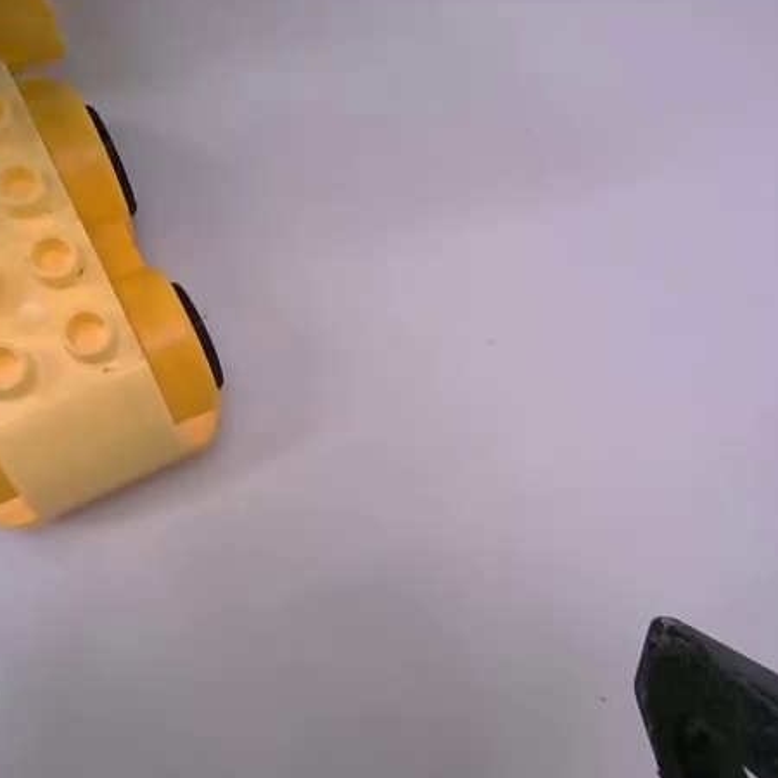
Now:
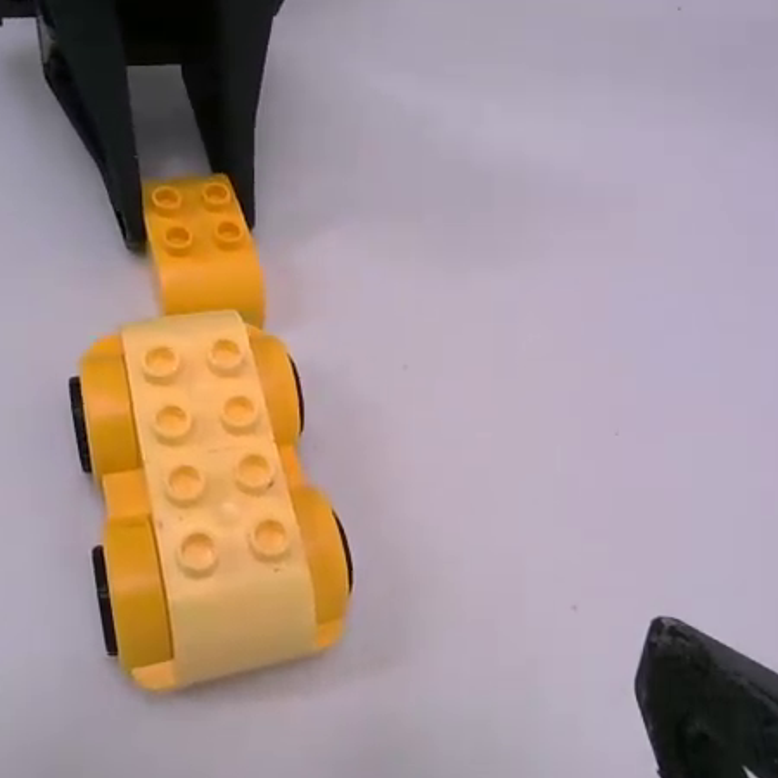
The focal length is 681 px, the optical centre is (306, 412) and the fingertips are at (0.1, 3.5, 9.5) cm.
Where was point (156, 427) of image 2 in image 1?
out of view
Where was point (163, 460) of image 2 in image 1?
out of view
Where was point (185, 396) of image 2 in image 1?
out of view
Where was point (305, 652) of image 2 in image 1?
[177, 455]
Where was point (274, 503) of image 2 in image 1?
[87, 293]
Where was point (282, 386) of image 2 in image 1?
[82, 145]
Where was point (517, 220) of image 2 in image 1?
out of view
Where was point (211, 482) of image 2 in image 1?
[2, 282]
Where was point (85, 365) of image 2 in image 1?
out of view
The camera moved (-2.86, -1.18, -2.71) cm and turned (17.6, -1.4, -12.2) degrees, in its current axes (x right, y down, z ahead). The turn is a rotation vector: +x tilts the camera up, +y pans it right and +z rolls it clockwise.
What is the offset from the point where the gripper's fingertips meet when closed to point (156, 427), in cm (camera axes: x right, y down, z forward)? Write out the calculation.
Match in image 1: out of view, so can't triangulate
Estimated depth ≈ 15.5 cm
Right of the camera = (x − centre x) × depth ÷ focal length = (156 − 306) × 15.5 ÷ 681 = -3.4 cm
Down from the camera = (y − centre y) × depth ÷ focal length = (427 − 412) × 15.5 ÷ 681 = 0.3 cm
From the fingertips = (right, down, depth) − fingertips = (-3.4, 0.3, 15.5) − (0.1, 3.5, 9.5) = (-3.5, -3.2, 6.0) cm
Between the fingers? no
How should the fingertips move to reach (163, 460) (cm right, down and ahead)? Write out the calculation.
Match in image 1: out of view, so can't triangulate
Estimated depth ≈ 15.6 cm
Right of the camera = (x − centre x) × depth ÷ focal length = (163 − 306) × 15.6 ÷ 681 = -3.3 cm
Down from the camera = (y − centre y) × depth ÷ focal length = (460 − 412) × 15.6 ÷ 681 = 1.1 cm
From the fingertips = (right, down, depth) − fingertips = (-3.3, 1.1, 15.6) − (0.1, 3.5, 9.5) = (-3.4, -2.4, 6.1) cm
Between the fingers? no
